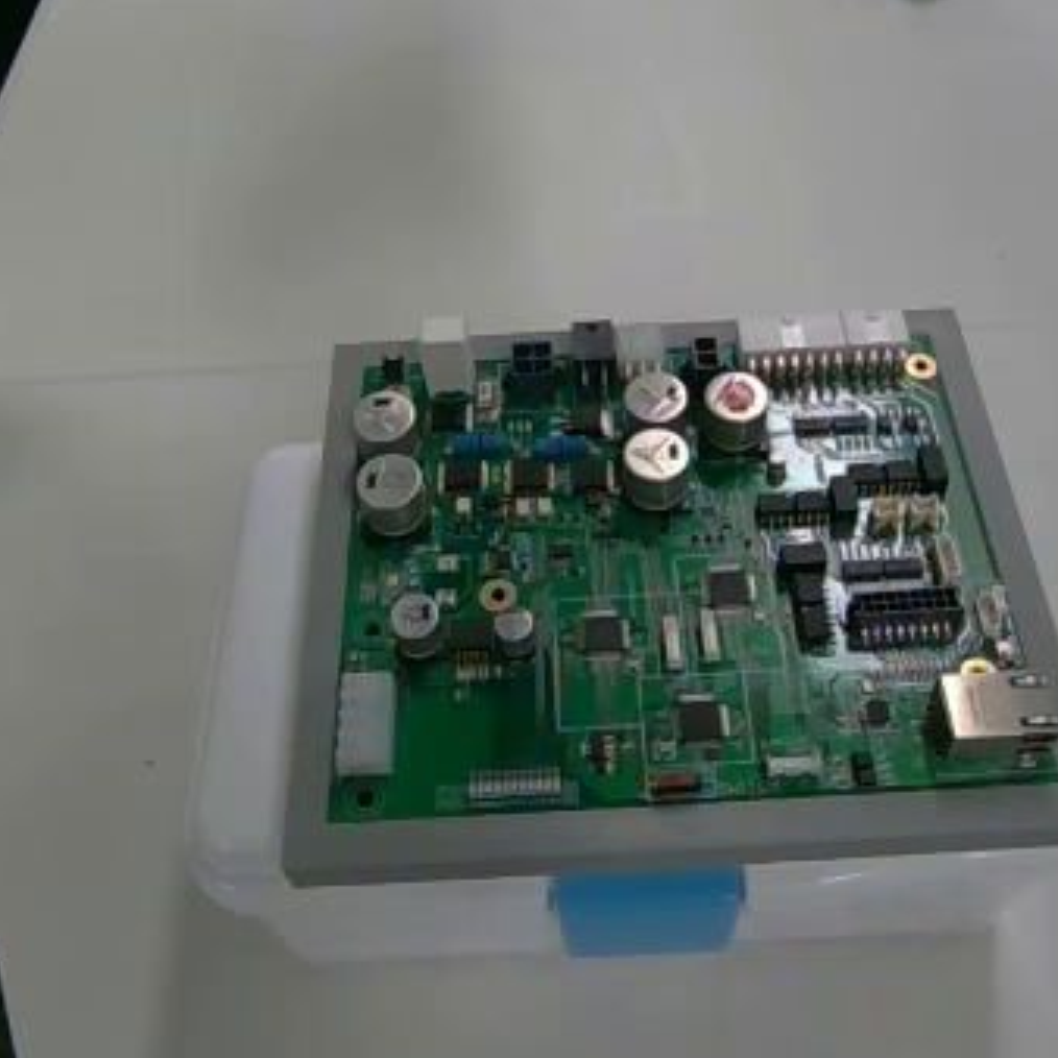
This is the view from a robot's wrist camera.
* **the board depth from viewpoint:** 313 mm
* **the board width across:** 169 mm
